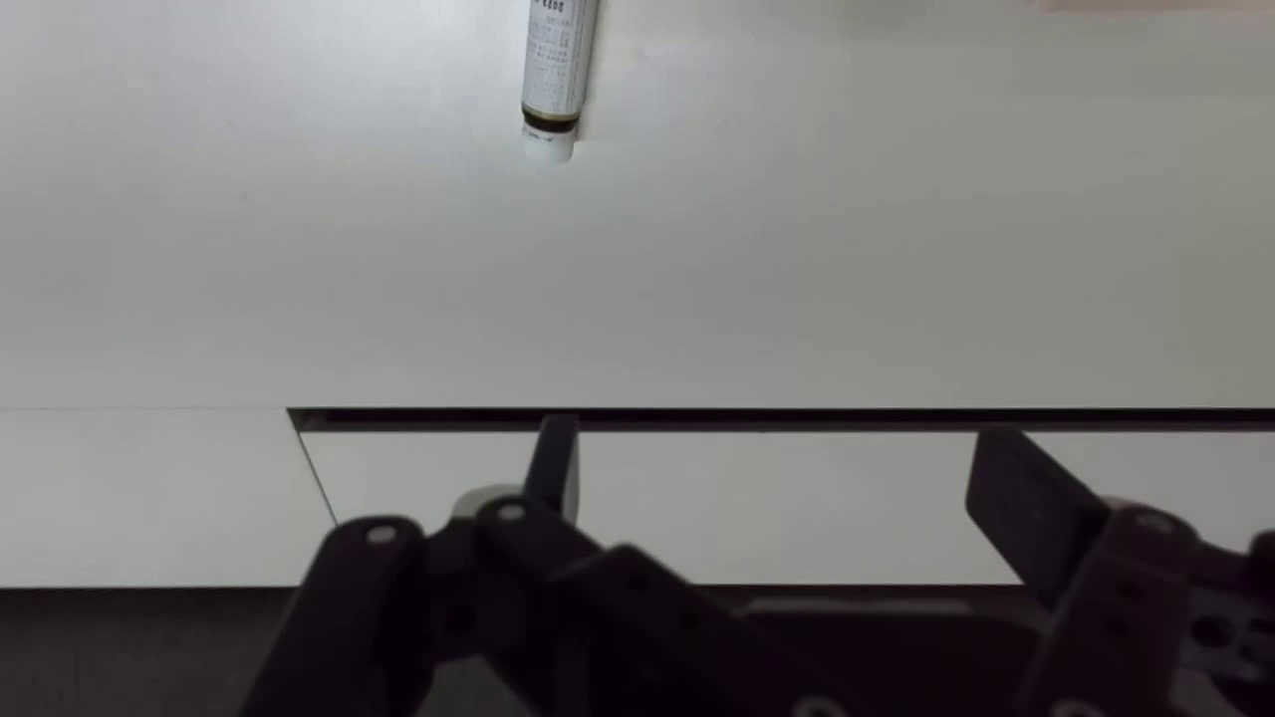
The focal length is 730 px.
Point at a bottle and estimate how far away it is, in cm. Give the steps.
Pixel: (542, 118)
Edges: (524, 77), (585, 82)
Span in pixels = √((585 - 524)² + (82 - 77)²) = 61 px
Actual span ≈ 2.4 cm
Distance from the camera = focal length × actual span / span in pixels = 730 × 2.4 / 61 = 28.7 cm
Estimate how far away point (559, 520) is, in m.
0.113
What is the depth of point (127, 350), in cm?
39.5
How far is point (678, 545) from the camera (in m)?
0.510
